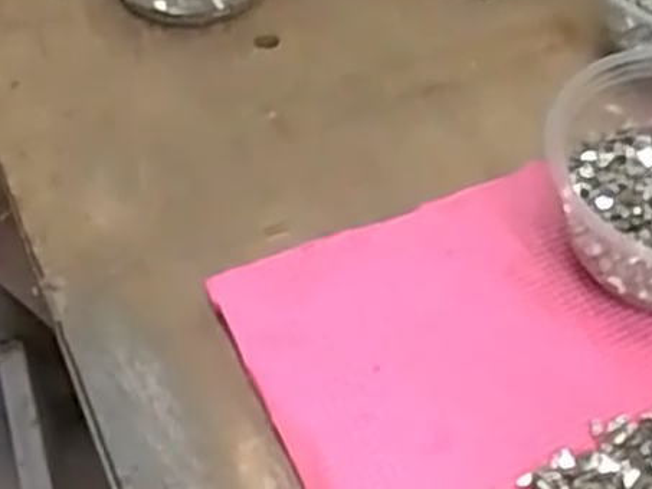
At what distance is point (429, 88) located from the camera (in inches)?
20.24

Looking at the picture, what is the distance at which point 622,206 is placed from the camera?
1.380 feet

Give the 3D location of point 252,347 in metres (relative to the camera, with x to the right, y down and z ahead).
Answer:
(-0.028, 0.040, 0.412)

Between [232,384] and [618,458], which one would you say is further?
[232,384]

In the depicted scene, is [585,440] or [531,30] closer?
[585,440]

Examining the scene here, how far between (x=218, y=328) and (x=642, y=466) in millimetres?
173

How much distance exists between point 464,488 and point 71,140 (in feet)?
0.802

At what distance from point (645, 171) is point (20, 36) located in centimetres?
30.8

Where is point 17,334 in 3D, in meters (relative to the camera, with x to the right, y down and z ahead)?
(-0.297, 0.087, 1.051)

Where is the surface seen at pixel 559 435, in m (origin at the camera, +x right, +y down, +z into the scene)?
(0.088, 0.072, 0.390)

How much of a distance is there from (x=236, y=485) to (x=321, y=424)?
0.038 m

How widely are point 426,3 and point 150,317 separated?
23.3cm

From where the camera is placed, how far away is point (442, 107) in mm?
502

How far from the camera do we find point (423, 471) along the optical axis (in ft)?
1.254

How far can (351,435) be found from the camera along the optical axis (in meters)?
0.390

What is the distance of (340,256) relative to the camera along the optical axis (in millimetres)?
438

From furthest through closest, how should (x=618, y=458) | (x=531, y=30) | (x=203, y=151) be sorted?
1. (x=531, y=30)
2. (x=203, y=151)
3. (x=618, y=458)

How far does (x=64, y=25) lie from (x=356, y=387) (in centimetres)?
25.3

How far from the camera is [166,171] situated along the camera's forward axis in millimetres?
480

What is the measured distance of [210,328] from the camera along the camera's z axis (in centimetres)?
43.0

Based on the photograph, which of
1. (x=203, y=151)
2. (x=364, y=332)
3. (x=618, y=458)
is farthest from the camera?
(x=203, y=151)

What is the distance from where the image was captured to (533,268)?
0.436 meters

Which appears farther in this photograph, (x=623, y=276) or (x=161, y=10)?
(x=161, y=10)
